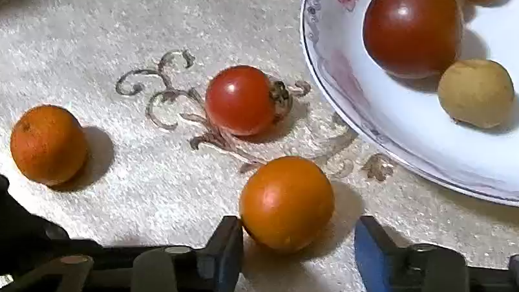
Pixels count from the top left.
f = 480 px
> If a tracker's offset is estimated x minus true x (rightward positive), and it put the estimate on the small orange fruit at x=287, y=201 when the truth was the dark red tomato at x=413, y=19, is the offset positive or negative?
negative
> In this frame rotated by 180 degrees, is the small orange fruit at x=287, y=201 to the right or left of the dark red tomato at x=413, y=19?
right
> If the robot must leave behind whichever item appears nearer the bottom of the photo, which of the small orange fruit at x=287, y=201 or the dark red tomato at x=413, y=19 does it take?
the dark red tomato
